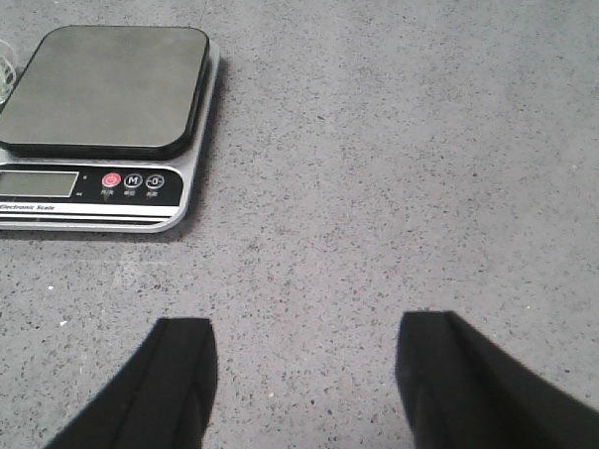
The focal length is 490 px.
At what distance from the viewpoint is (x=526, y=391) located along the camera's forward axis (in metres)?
0.076

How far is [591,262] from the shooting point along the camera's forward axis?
0.316 m

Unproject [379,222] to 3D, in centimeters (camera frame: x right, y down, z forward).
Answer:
(5.5, -0.1, 33.5)

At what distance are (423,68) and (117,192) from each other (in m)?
0.283

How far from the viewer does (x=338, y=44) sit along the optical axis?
45.9cm

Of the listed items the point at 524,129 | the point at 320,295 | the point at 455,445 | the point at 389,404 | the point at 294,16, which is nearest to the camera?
the point at 455,445

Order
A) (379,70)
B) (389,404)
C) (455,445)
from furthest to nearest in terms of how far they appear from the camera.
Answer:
(379,70) > (389,404) > (455,445)

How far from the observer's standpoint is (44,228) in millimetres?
313

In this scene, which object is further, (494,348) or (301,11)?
(301,11)

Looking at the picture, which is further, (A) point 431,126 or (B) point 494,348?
(A) point 431,126

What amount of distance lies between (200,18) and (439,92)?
9.66 inches

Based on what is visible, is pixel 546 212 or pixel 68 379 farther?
pixel 546 212

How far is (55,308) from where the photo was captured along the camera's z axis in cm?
29.5

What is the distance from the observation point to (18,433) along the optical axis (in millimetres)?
254

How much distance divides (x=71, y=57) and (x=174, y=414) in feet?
1.248

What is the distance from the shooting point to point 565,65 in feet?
1.436

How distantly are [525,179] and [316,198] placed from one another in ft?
0.499

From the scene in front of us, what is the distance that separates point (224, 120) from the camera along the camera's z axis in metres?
0.395

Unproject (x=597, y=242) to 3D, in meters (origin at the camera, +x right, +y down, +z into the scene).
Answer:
(0.196, 0.012, 0.326)

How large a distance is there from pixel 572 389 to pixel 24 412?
0.960 feet

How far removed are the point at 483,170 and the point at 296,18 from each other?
24.8cm

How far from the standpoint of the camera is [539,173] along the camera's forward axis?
0.361m

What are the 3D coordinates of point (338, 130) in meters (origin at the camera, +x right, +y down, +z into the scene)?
(0.031, -0.075, 0.389)
